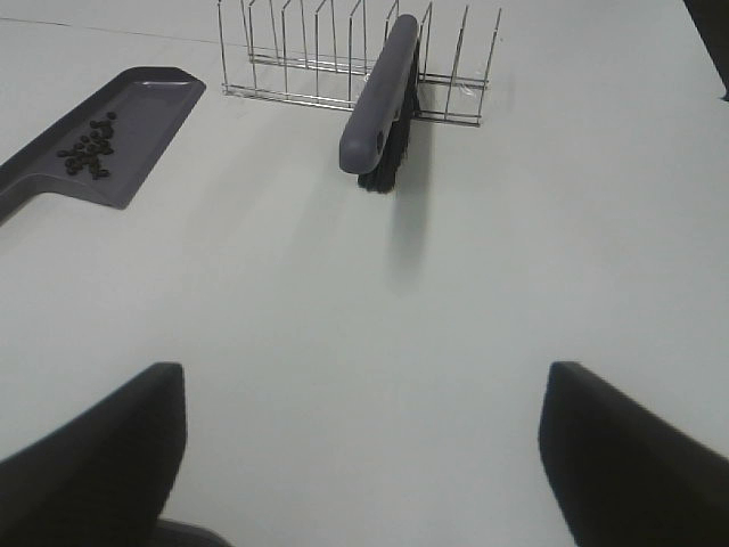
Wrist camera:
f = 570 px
(1) pointing line of jaws within 20 millimeters of the brush at (x=381, y=104)
Answer in JSON.
Solution: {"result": false}
(2) At what distance from the camera does the brush at (x=381, y=104) appear (mm)? A rough figure will do. Answer in JSON.
Solution: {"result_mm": 416}
